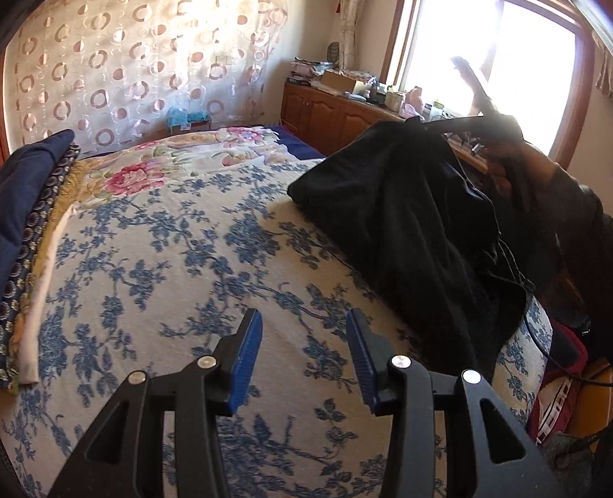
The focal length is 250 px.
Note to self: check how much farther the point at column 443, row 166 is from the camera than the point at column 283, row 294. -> 4.8 cm
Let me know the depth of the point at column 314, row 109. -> 171.2 cm
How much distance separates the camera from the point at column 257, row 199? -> 28.6 cm
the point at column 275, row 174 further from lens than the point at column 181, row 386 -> yes
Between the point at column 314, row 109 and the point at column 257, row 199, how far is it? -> 177.6 cm
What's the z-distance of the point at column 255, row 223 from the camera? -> 25.2 cm
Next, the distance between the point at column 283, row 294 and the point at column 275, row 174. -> 20.3 cm
